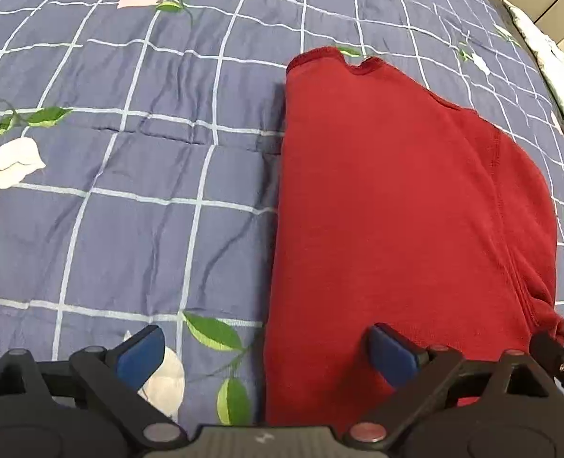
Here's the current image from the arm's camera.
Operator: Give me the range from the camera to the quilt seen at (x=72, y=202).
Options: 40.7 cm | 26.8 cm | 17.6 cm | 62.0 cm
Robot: 17.6 cm
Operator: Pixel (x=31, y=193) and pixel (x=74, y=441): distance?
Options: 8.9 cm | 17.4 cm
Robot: 17.4 cm
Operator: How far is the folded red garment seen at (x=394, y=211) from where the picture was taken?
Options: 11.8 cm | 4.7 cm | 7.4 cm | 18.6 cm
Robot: 18.6 cm
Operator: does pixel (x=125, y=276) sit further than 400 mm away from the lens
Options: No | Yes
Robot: No
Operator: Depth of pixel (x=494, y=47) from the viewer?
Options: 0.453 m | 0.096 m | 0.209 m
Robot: 0.453 m
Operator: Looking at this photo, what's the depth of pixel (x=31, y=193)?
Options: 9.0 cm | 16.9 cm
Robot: 16.9 cm
